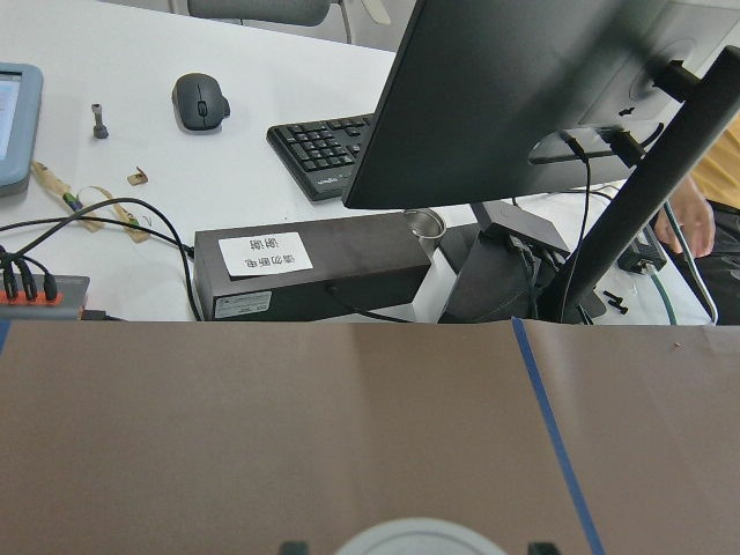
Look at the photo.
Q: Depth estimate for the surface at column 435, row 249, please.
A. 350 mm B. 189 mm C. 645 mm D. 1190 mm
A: C
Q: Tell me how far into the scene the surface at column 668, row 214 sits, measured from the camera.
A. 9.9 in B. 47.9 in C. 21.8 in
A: C
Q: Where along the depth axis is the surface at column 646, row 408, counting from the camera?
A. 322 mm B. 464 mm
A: B
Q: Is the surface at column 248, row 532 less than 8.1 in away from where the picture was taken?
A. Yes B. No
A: B
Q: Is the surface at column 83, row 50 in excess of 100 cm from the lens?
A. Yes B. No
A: B
